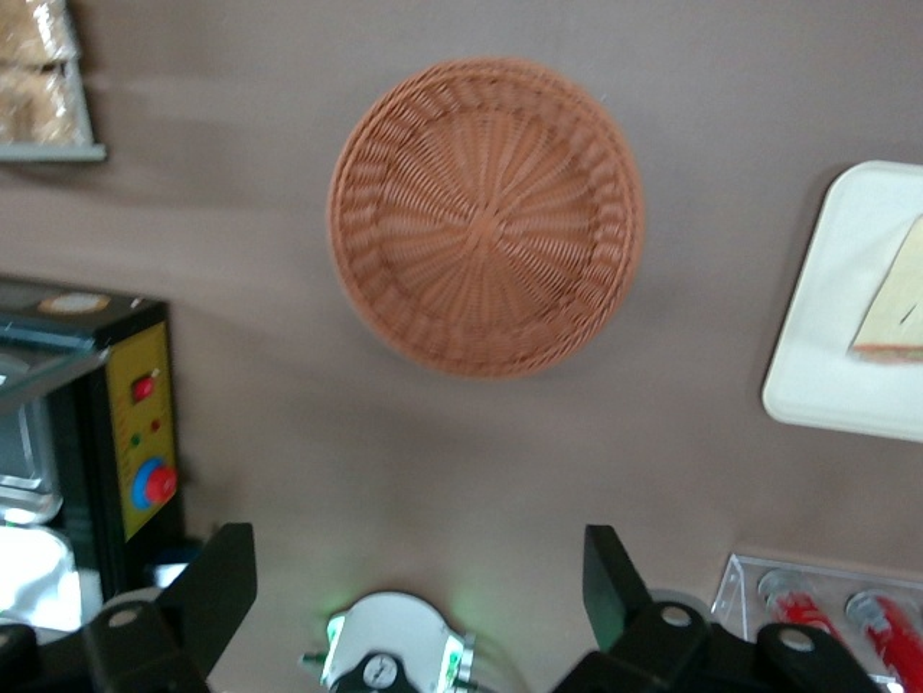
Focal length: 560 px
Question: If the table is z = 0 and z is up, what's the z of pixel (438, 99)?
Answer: It's 0.038 meters up.

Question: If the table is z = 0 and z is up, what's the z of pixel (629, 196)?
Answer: It's 0.060 meters up.

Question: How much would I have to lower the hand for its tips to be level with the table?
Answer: The drop is 0.447 meters.

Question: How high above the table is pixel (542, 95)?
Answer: It's 0.051 meters up.

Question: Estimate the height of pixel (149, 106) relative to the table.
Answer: Its height is 0.000 meters.

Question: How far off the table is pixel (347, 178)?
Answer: It's 0.053 meters up.

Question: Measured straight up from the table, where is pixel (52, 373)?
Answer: It's 0.175 meters up.

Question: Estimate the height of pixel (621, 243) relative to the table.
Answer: It's 0.052 meters up.

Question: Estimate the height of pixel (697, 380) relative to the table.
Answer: Its height is 0.000 meters.

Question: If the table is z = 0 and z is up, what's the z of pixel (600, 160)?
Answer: It's 0.043 meters up.

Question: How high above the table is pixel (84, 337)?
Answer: It's 0.124 meters up.

